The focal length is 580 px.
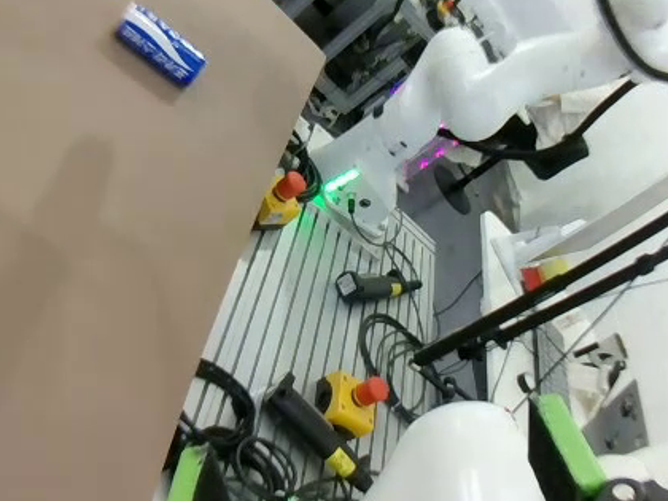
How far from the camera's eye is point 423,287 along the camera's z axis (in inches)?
43.70

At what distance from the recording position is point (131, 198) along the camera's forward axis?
0.640m

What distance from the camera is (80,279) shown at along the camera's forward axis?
0.533 metres

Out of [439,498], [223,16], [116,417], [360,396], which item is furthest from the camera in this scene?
[223,16]

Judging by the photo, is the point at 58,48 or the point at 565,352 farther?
the point at 565,352

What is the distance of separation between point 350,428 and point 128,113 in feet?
1.681

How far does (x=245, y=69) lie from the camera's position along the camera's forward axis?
100.2 cm

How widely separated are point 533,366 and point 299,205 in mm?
572

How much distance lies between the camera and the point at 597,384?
117.6 cm

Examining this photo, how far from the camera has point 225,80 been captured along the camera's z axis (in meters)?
0.924

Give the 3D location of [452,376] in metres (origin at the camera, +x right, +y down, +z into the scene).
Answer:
(0.216, 0.230, 1.023)

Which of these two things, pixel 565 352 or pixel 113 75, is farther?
pixel 565 352

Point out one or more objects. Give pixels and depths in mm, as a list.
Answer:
- small blue can [164, 43]: 742 mm

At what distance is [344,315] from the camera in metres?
0.913

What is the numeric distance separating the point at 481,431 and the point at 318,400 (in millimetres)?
414

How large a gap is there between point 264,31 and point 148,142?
548 mm

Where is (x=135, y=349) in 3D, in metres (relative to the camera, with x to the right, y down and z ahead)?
(-0.199, 0.099, 0.551)

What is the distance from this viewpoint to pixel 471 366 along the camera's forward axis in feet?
3.339
